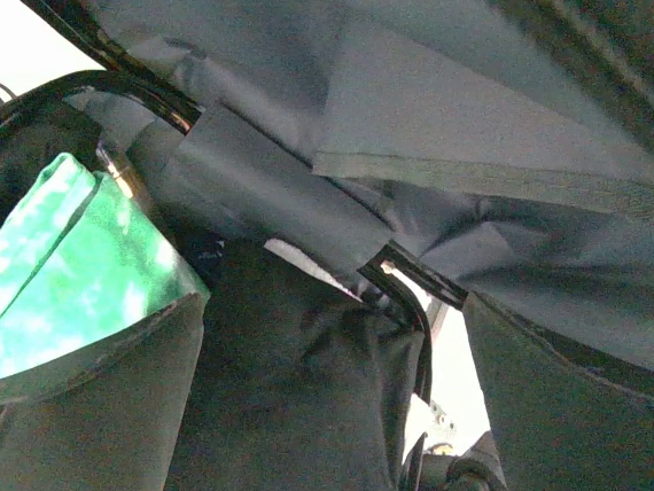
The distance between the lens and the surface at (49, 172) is 0.27 m.
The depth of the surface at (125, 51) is 0.37 m.
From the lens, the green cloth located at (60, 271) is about 0.26 m away.
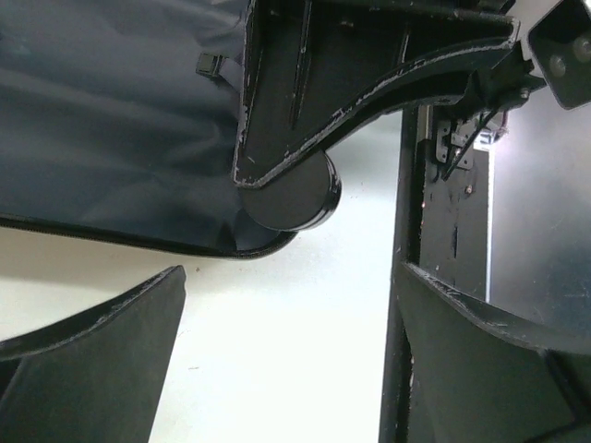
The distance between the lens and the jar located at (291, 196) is 0.17 m.
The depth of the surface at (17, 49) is 0.36 m.
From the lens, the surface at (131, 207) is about 0.35 m away.
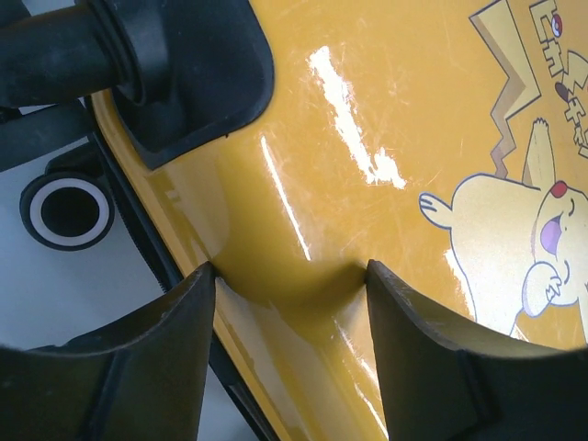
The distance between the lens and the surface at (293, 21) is 0.13 m.
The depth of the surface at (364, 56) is 0.15 m.
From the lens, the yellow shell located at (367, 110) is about 0.15 m away.
